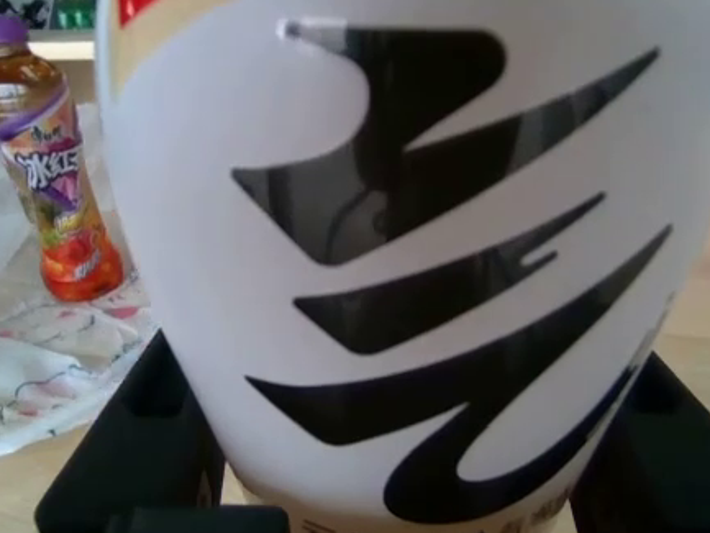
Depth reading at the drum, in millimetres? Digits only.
Drum not found
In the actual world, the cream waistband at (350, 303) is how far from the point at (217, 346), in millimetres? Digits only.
Not in the image
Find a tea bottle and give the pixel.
(43, 168)
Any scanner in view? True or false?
False
